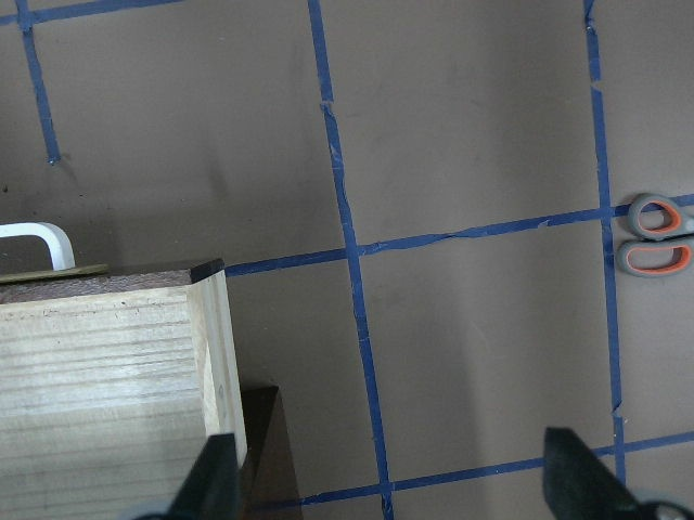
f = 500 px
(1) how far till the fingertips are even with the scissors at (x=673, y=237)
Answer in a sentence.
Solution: The scissors at (x=673, y=237) lies ahead of the gripper tips, along the gripper axis, by 12.7in.
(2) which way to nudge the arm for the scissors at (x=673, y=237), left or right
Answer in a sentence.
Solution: To grasp the scissors at (x=673, y=237), the jaws have to slide right.
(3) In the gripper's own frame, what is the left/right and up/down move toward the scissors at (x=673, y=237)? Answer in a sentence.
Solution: In the gripper's own frame, pointing the fingers straight at the scissors at (x=673, y=237) calls for a shift of 11.6in right and 1.7in up.
